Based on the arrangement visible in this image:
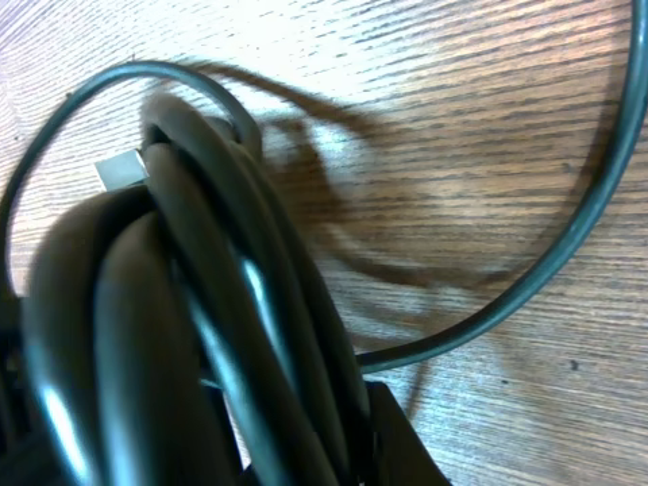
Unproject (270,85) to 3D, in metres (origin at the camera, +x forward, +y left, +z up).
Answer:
(0.143, 0.017, 0.051)

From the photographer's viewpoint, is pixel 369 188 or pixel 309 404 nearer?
pixel 309 404

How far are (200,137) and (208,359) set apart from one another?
41 mm

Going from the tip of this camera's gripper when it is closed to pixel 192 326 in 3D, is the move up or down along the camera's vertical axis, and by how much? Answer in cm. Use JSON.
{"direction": "up", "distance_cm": 2.2}

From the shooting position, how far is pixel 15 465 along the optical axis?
8.9 cm

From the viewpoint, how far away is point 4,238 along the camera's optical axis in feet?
0.944

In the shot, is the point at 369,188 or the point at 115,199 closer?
the point at 115,199

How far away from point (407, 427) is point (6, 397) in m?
0.111

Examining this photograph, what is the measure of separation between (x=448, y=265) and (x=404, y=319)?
0.026m

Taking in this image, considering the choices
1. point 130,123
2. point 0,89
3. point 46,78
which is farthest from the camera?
point 0,89

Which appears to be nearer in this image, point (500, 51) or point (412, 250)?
point (500, 51)

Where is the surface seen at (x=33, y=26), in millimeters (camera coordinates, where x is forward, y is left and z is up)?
(208, 134, 100)

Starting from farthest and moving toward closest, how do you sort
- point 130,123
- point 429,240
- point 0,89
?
point 0,89 > point 130,123 > point 429,240

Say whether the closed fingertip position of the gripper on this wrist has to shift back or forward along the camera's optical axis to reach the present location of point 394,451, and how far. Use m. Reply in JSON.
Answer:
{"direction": "back", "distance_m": 0.032}

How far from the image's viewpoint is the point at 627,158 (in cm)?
9.2

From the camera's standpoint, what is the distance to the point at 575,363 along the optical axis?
11.4 centimetres

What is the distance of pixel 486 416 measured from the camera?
0.134 m

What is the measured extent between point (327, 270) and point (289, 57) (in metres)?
0.070

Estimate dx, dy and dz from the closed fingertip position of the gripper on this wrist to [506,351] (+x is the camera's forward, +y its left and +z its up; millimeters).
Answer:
(29, -48, 3)

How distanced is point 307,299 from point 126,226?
33 millimetres

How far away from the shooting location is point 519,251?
0.114 meters

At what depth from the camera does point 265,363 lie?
65mm

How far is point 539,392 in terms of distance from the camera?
0.400 ft

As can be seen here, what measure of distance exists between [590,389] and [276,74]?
0.130 m

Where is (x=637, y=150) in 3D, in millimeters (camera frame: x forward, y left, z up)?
(92, -69, 20)

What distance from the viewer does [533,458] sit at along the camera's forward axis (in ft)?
0.424

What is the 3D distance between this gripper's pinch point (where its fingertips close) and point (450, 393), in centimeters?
5.9
